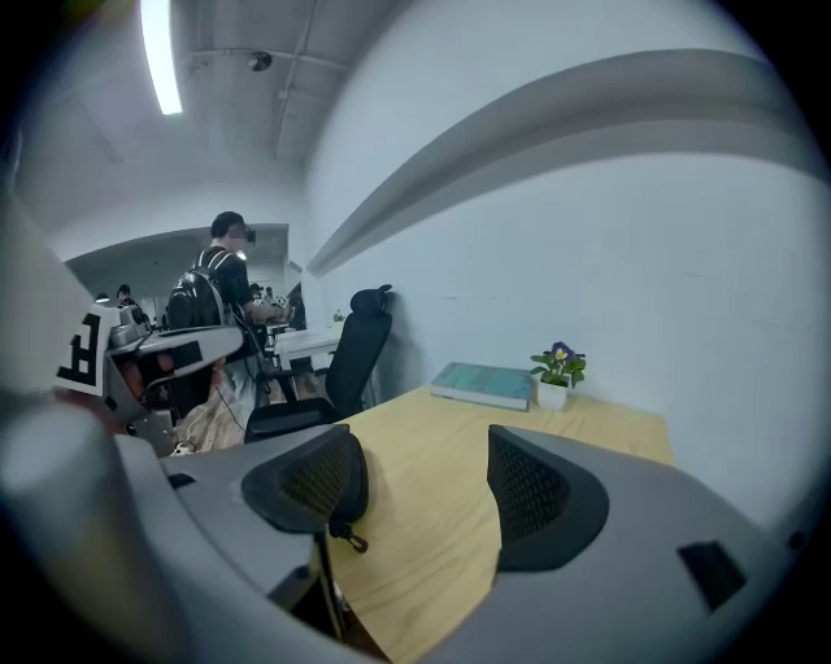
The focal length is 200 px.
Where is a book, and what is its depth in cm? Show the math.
Location: (477, 384)
Edges: (436, 377), (530, 391)
Apparent span = √((530 − 436)² + (391 − 377)²) = 95 px
Real span ≈ 24.7 cm
Distance from the camera = focal length × real span ÷ apparent span = 200 × 24.7 ÷ 95 = 52.0 cm
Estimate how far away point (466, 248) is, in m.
0.650
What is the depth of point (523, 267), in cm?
51.1
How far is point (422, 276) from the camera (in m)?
0.855
